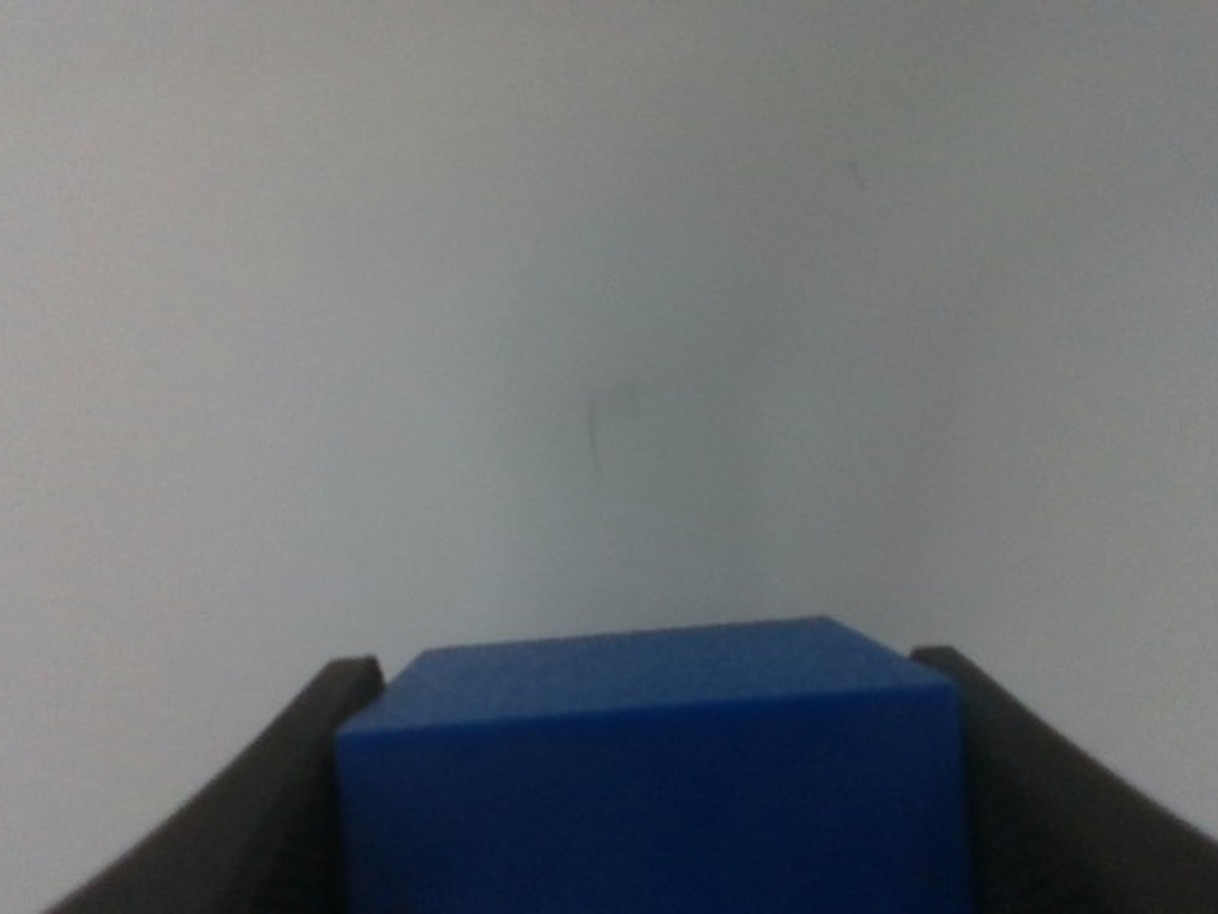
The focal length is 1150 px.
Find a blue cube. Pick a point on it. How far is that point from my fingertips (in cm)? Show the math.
Where the fingertips would meet: at (654, 756), depth ≈ 11.9 cm
Blue cube: at (686, 770), depth ≈ 10.4 cm
Forward = object depth - fingertip depth = 10.4 - 11.9 = -1.5 cm
Right of the fingertips ≈ 0.2 cm
Down from the fingertips ≈ -0.3 cm
Straight-line distance = sqrt(forward^2 + right^2 + down^2) = sqrt((-1.5)^2 + 0.2^2 + (-0.3)^2) = 1.5 cm
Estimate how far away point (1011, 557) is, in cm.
18.5
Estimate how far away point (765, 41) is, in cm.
18.5
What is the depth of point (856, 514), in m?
0.183
